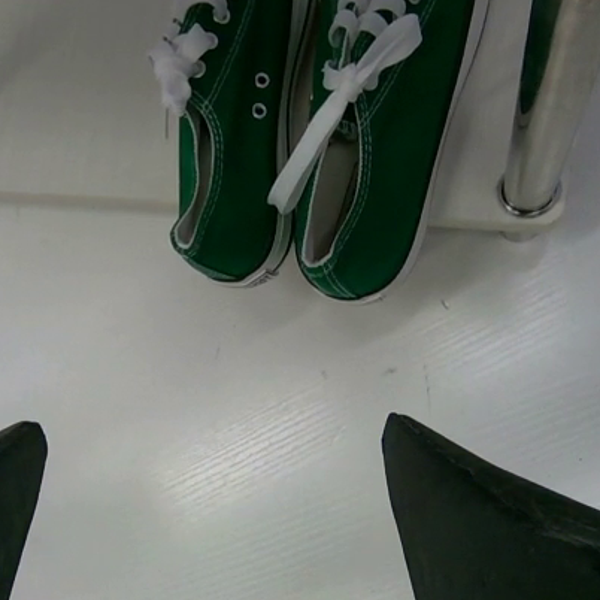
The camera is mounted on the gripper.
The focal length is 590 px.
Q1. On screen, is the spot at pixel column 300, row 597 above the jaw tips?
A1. no

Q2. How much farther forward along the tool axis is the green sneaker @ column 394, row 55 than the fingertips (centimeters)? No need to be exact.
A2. 19

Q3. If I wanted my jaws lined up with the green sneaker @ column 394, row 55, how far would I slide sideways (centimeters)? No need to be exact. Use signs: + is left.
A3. -8

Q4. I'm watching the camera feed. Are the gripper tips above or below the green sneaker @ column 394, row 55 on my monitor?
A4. below

